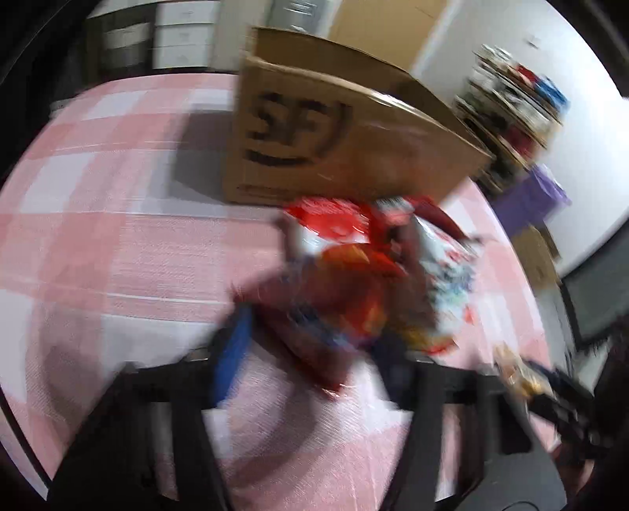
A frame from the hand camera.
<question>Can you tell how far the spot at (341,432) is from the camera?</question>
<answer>11.7 cm.</answer>
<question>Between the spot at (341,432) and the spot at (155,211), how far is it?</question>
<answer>20.3 cm.</answer>
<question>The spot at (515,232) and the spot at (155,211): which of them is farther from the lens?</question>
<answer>The spot at (515,232).</answer>
